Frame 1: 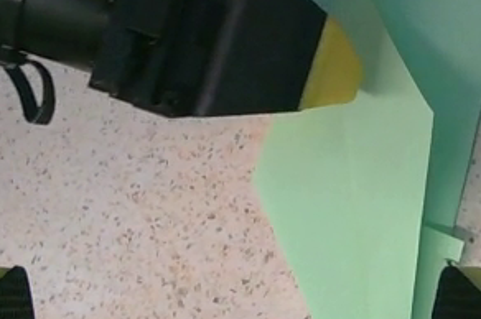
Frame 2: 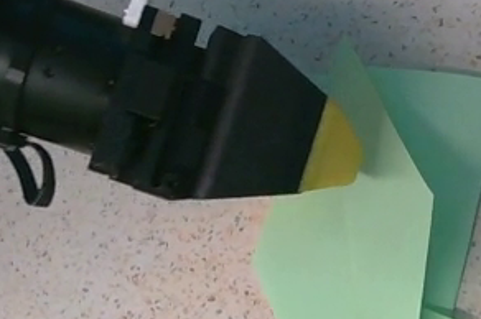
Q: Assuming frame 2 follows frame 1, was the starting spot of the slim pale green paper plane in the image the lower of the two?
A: No.
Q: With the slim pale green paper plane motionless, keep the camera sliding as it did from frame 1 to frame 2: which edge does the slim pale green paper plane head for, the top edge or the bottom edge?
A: The bottom edge.
